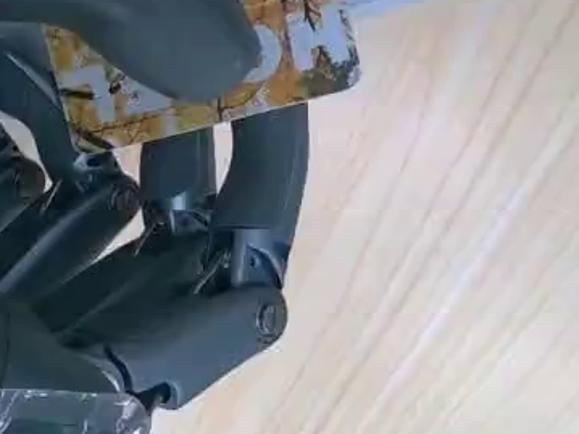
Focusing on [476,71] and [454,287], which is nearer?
[476,71]

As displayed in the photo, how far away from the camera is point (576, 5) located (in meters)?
0.185

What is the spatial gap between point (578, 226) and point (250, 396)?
132mm

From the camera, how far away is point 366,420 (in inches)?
11.40

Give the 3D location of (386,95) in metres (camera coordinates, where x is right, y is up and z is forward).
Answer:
(0.027, 0.034, 0.195)

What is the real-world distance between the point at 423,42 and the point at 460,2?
0.014 m

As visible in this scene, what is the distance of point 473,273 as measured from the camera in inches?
9.57

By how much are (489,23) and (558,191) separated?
6.6 centimetres

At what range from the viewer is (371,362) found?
0.267 metres

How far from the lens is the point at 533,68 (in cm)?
19.5

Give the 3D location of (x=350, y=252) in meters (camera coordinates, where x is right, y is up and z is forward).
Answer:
(0.019, -0.011, 0.231)

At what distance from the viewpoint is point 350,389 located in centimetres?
27.5

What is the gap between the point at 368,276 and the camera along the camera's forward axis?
238 mm

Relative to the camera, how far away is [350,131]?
0.201m

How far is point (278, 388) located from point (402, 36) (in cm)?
14.6

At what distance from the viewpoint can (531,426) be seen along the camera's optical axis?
0.306 metres

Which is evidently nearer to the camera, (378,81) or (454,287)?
(378,81)

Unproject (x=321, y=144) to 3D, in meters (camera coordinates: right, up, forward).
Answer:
(0.009, 0.021, 0.203)

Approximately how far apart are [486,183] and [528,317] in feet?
0.220
